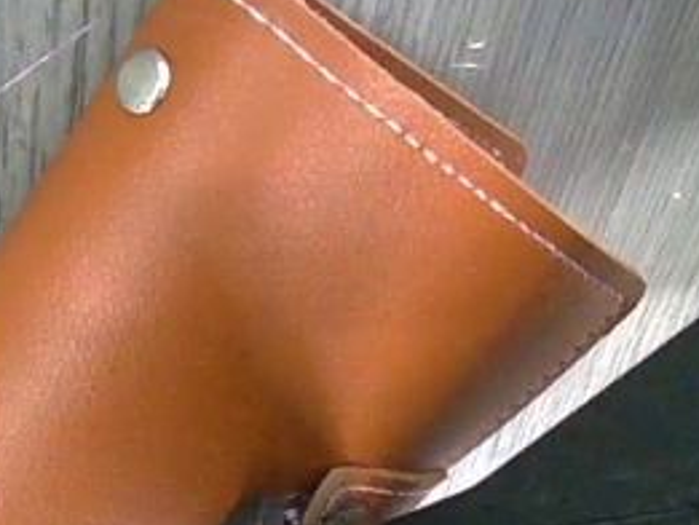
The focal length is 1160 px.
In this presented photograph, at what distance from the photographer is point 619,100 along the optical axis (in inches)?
6.67

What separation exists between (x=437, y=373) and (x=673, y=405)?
0.03m

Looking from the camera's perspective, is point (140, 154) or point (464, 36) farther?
point (464, 36)

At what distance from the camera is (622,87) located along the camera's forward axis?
6.60 inches

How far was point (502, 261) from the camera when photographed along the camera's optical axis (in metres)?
0.12

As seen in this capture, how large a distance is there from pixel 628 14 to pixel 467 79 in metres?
0.03

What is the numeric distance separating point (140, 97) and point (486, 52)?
5.3 centimetres

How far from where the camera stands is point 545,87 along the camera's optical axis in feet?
0.52

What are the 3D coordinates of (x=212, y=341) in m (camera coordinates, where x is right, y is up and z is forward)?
(-0.014, -0.008, 0.121)

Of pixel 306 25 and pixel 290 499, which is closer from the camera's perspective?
pixel 306 25

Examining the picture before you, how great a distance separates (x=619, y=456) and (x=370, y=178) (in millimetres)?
39

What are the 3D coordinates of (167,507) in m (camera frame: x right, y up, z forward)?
(-0.021, -0.028, 0.129)

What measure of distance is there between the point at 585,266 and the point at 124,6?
56 millimetres

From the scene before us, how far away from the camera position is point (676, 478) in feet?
0.38

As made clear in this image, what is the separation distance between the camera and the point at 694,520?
4.45 inches

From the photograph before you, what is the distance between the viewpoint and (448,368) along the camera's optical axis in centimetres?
12.8

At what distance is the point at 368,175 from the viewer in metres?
0.12

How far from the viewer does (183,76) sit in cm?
11.3

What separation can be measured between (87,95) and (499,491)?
6.3cm

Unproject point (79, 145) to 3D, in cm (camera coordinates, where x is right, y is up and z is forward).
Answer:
(-2.7, 1.2, 11.9)
